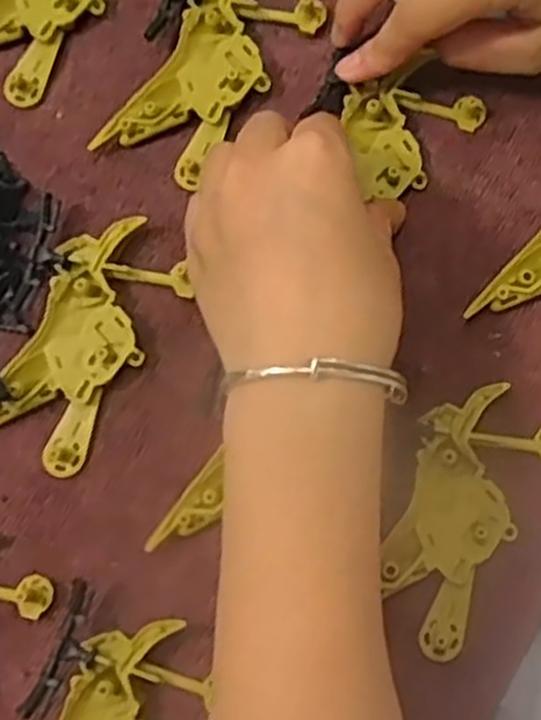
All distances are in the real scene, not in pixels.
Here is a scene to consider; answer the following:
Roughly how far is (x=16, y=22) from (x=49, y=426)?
0.170 m

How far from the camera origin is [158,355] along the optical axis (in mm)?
335

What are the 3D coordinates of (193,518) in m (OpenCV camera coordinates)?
(-0.027, 0.060, 0.315)

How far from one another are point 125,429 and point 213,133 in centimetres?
12.6

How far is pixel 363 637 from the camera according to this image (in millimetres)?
234

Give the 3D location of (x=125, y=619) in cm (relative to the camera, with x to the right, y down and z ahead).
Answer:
(-5.1, 9.7, 31.5)

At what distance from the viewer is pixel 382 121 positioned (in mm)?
342

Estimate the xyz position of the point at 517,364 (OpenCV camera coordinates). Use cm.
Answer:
(9.8, 0.2, 31.3)

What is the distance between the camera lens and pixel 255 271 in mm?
252

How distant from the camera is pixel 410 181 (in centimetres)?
33.4

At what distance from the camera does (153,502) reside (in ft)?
1.068

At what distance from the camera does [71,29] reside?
0.364m

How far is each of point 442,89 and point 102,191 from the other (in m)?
0.147

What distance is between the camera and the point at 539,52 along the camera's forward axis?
30.5 cm

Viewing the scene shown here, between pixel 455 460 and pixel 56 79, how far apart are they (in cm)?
23.1

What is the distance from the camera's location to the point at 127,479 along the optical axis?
0.328 m
